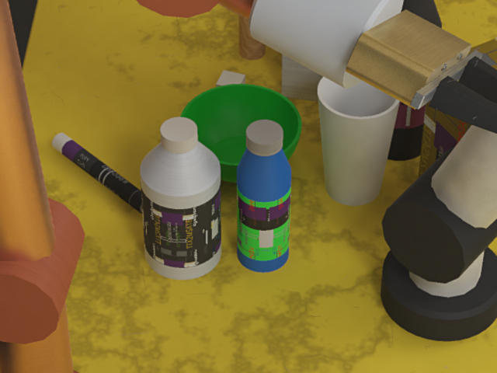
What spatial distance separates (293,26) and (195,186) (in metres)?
0.351

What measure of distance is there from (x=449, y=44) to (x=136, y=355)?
447mm

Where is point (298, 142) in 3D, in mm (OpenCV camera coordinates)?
(47, -41, 1519)

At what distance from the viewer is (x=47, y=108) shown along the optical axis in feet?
5.093

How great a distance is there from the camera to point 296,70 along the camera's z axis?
153.8cm

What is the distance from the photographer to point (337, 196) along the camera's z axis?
1.456 meters

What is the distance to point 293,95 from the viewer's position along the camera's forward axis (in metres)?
1.560

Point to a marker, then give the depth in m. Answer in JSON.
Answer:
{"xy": [99, 170], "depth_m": 1.468}

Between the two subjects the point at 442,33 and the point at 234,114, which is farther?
the point at 234,114

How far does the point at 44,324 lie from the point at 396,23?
0.322 metres

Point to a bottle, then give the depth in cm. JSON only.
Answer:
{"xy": [263, 200], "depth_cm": 133.8}

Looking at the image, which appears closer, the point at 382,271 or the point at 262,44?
the point at 382,271

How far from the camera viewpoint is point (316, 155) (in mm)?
1506

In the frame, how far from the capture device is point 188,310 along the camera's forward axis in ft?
4.484

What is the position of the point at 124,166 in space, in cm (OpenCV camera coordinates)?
(-11.4, -1.8, 149.4)

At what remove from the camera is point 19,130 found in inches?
40.47

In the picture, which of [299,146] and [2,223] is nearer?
[2,223]

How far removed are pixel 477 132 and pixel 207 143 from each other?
36.5 cm

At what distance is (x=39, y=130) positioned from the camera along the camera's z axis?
1.529m
